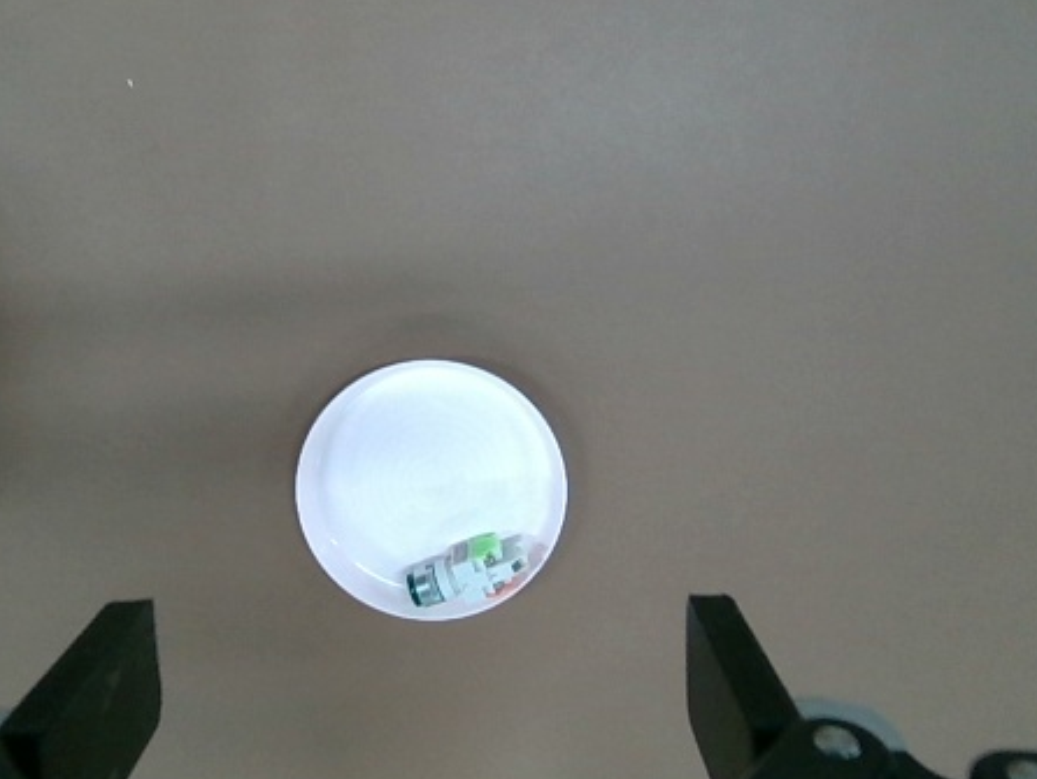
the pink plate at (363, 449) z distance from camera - 615 millimeters
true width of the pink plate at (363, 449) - 184 millimeters
